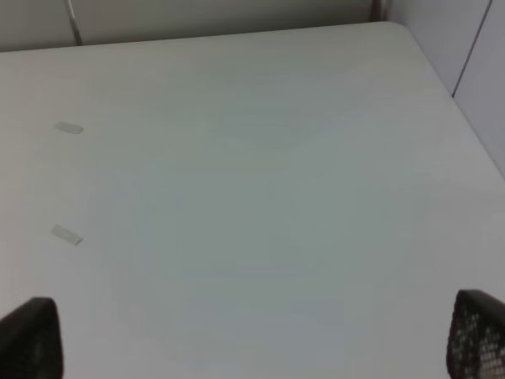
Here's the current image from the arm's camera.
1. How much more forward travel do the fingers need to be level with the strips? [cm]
The along-axis distance from the fingertips to the strips works out to 31.7 centimetres.
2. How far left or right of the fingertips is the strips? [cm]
I need to move sideways to line up with the strips, and the move is 14.5 centimetres to the left.
